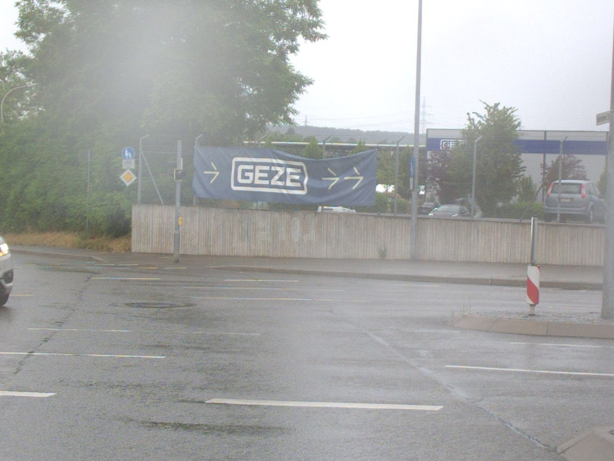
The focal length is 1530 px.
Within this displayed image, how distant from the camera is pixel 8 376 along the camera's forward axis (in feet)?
44.9

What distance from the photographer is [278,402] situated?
12019 mm

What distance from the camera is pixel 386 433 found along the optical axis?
403 inches

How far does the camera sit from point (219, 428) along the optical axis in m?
10.5

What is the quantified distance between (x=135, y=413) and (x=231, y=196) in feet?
110

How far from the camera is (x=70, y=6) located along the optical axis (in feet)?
195

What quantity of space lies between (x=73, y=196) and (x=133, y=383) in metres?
50.0

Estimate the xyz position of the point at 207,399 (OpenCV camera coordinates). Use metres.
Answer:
(-0.80, 1.34, 12.21)

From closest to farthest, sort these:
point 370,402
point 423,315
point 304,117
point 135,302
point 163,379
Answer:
1. point 370,402
2. point 163,379
3. point 423,315
4. point 135,302
5. point 304,117

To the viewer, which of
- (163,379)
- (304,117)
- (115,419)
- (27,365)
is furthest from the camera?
(304,117)

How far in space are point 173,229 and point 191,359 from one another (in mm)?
31055

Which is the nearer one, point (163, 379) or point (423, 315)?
point (163, 379)

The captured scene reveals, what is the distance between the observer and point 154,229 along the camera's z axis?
46.8m

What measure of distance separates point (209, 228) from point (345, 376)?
104 ft

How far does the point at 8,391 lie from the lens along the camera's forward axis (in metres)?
12.7

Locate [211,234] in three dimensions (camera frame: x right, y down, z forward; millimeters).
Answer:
(-2807, 131, 45109)

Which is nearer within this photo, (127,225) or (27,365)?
(27,365)

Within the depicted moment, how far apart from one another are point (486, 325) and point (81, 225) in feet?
147

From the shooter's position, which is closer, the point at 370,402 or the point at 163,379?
the point at 370,402

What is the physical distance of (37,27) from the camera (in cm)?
6697

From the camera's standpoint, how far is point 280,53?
48.6 m

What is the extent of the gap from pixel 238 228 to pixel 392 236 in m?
5.75

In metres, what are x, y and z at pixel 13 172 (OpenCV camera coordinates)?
(-14.36, -2.82, 74.56)
